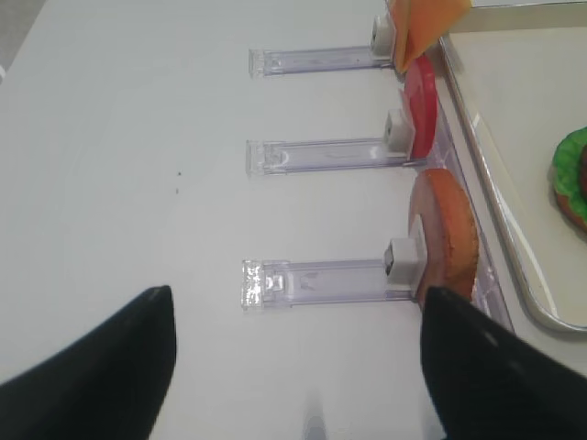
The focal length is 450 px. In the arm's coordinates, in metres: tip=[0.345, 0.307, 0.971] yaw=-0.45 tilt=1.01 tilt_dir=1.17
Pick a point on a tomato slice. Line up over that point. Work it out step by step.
Tomato slice: pixel (422, 118)
Going straight down, the gripper lands at: (322, 434)
Offset right in the picture ≈ 0.091 m
Offset up in the picture ≈ 0.213 m
Picture right, in the arm's axes = (cos(yaw), sin(yaw)) = (cos(-0.45), sin(-0.45)) = (0.900, -0.435)
Picture up, in the arm's axes = (-sin(yaw), cos(yaw)) = (0.435, 0.900)
Move = offset right · picture right + offset up · picture up = 0.091 · (0.900, -0.435) + 0.213 · (0.435, 0.900) = (0.175, 0.152) m
New position = tip + move = (0.345, 0.307) + (0.175, 0.152) = (0.520, 0.459) m
Distance to move = √(0.175² + 0.152²) = 0.232 m
Lined up before moving (within 0.02 m)? 0.232 ≥ 0.02, so no
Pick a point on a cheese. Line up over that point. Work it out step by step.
Cheese: pixel (422, 27)
Going straight down, the gripper lands at: (322, 434)
Offset right in the picture ≈ 0.115 m
Offset up in the picture ≈ 0.345 m
Picture right, in the arm's axes = (cos(yaw), sin(yaw)) = (cos(-0.45), sin(-0.45)) = (0.900, -0.435)
Picture up, in the arm's axes = (-sin(yaw), cos(yaw)) = (0.435, 0.900)
Move = offset right · picture right + offset up · picture up = 0.115 · (0.900, -0.435) + 0.345 · (0.435, 0.900) = (0.254, 0.260) m
New position = tip + move = (0.345, 0.307) + (0.254, 0.260) = (0.599, 0.567) m
Distance to move = √(0.254² + 0.260²) = 0.363 m
Lined up before moving (within 0.02 m)? 0.363 ≥ 0.02, so no
